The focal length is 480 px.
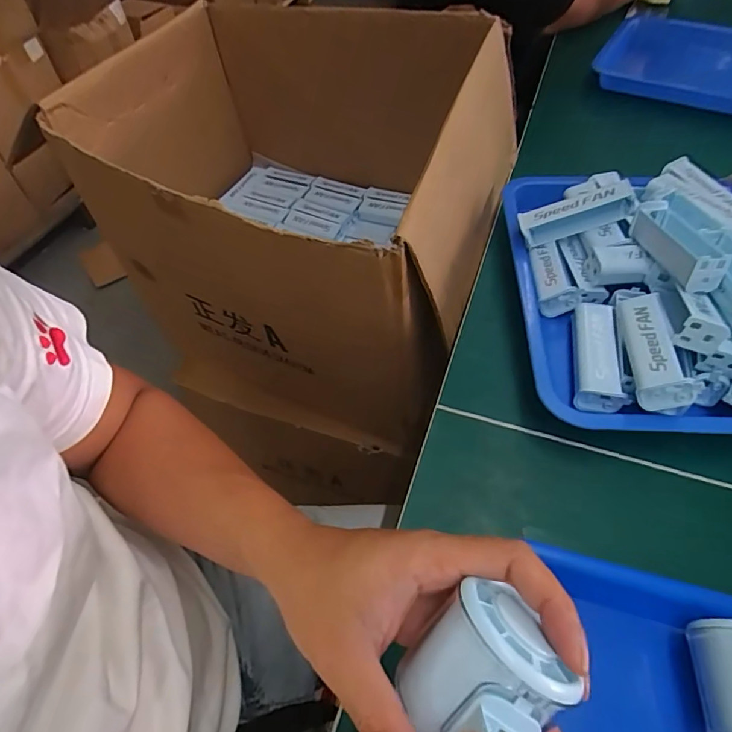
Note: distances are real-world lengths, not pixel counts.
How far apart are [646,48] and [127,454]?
1.03 m

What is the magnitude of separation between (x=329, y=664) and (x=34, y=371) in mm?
215

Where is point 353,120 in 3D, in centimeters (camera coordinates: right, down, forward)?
(-2.1, -40.9, 80.0)

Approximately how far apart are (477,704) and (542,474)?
23.1cm

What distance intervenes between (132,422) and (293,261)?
18.2cm

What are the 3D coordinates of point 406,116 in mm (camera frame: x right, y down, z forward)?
(63, -390, 750)

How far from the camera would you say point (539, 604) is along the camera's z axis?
0.20 meters

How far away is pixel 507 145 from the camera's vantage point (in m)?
0.61

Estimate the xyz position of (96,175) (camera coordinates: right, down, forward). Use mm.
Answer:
(-279, -197, 496)

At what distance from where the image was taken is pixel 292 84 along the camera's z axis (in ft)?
2.56

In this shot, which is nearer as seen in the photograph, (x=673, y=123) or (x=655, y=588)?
(x=655, y=588)

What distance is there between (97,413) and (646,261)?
46.6cm

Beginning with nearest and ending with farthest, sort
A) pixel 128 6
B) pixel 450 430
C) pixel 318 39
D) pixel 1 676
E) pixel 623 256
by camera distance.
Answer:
pixel 1 676
pixel 450 430
pixel 623 256
pixel 318 39
pixel 128 6

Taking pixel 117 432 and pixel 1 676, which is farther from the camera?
pixel 117 432

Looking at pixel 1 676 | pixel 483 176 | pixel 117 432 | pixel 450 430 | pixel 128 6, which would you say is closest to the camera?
pixel 1 676

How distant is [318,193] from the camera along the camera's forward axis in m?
0.84

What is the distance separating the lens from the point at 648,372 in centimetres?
35.8

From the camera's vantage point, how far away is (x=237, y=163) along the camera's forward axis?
882 millimetres

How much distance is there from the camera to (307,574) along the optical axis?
223mm

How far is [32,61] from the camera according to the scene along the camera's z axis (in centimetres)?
152.2

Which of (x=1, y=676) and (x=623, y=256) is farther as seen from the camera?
(x=623, y=256)

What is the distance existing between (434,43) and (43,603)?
2.274 ft

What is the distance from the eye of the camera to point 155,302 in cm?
68.6
